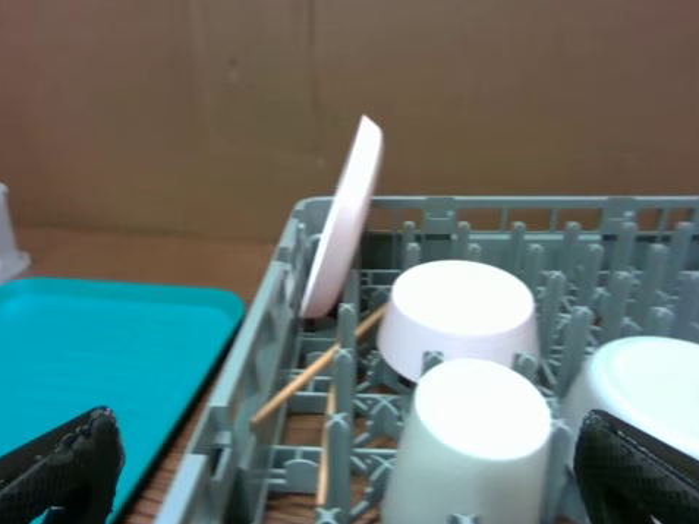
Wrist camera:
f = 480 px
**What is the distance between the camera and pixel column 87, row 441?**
Depth: 3.3 inches.

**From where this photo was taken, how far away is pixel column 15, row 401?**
That's 14.6 inches.

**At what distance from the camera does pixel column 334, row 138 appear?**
Roughly 23.2 inches from the viewpoint.

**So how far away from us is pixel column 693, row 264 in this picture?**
Somewhere near 19.7 inches.

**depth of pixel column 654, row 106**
Approximately 20.5 inches.

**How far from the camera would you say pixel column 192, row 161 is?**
The camera is 25.1 inches from pixel column 192, row 161.

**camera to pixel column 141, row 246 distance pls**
It's roughly 26.0 inches from the lens.

